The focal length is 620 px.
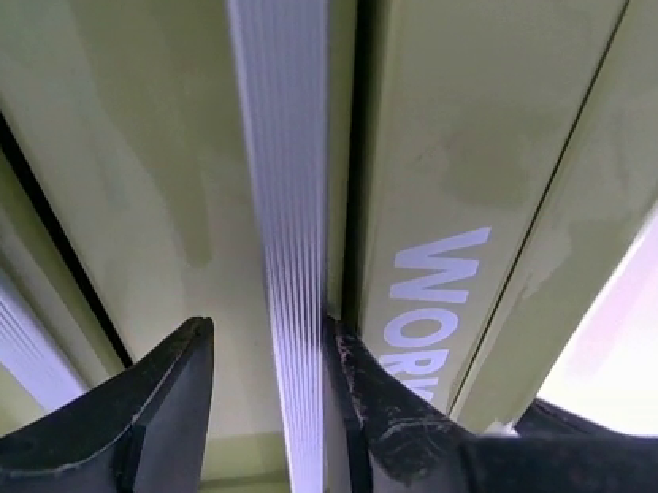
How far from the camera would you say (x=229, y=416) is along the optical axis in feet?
0.663

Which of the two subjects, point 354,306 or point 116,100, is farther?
point 354,306

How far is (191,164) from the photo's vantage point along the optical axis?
0.356 feet

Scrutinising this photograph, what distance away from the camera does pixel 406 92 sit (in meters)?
0.094

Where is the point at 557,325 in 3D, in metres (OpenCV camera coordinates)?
(0.056, 0.020, 0.156)

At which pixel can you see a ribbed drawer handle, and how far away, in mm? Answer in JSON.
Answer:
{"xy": [283, 114], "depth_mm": 98}

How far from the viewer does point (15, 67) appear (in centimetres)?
9.0

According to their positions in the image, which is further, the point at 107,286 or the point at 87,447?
the point at 107,286

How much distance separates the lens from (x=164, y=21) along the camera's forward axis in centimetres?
8.6

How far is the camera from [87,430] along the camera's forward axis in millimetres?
78

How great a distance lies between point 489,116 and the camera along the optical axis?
3.91 inches

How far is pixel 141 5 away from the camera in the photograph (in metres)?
0.084

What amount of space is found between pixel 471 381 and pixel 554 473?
149mm

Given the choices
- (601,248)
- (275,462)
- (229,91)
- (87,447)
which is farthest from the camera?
(275,462)

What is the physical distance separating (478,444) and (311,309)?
10.5 cm

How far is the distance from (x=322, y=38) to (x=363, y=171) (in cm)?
2.9

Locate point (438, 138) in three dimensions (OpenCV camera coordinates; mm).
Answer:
(17, -17, 102)

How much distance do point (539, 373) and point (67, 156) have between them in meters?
0.138
